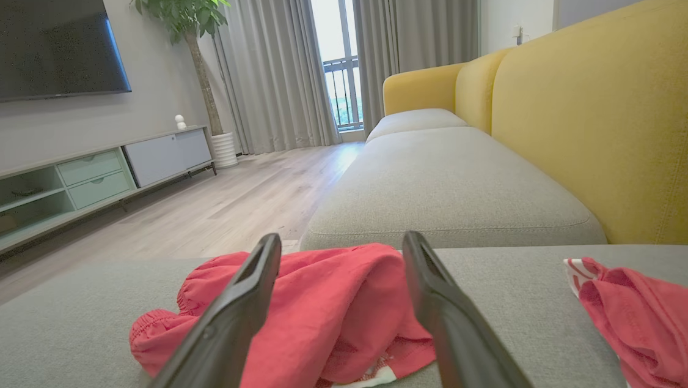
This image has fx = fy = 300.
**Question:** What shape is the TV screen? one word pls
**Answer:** Rectangular

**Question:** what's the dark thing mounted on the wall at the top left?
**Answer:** It's a flat-screen TV.

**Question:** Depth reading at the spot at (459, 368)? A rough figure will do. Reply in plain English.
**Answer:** 0.06 m or so.

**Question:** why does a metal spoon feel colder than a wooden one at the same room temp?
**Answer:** Metal conducts heat away from your hand faster than wood does.

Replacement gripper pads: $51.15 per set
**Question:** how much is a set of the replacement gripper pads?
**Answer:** $51.15 per set

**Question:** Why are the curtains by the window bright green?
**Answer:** They aren't, they're grey.

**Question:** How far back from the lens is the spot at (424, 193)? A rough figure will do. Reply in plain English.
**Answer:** Approximately 0.63 m.

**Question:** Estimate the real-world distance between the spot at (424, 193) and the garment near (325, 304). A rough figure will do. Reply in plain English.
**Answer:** About 0.47 m.

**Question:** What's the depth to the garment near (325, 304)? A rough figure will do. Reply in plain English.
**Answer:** Looks like 0.20 m.

